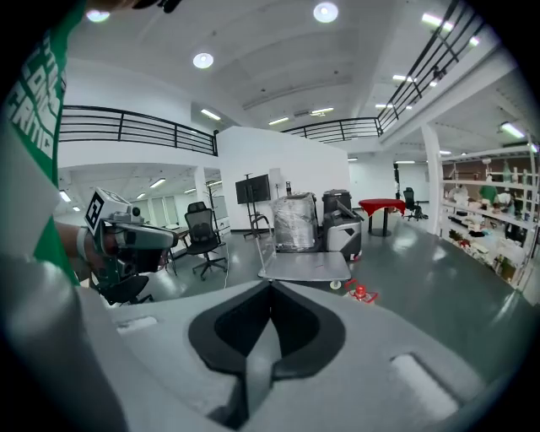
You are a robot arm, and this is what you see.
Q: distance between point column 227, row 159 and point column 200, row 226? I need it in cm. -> 287.4cm
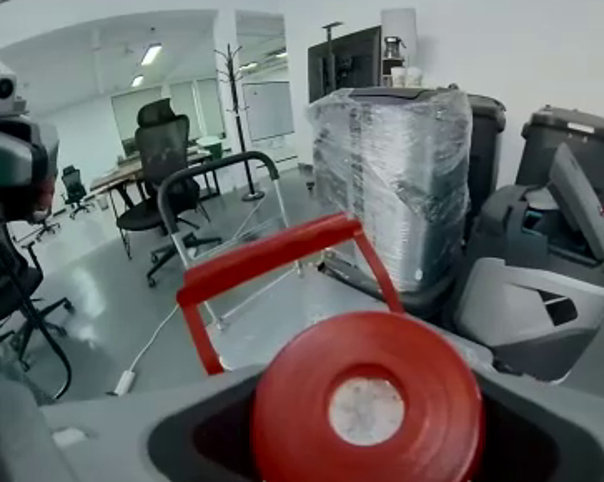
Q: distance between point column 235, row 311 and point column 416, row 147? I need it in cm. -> 106.6cm
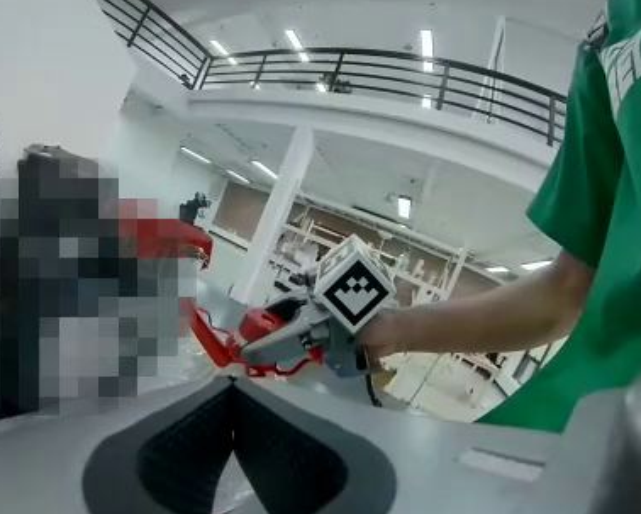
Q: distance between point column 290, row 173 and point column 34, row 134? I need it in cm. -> 264.0cm
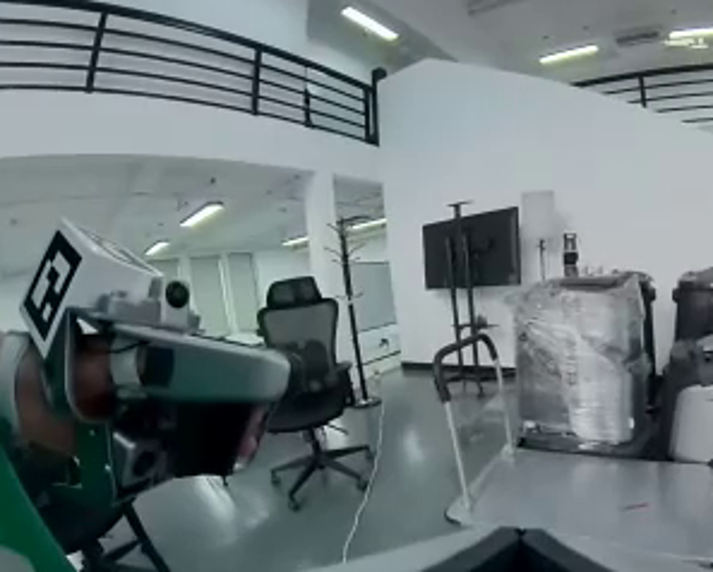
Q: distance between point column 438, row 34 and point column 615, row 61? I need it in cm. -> 364.5cm
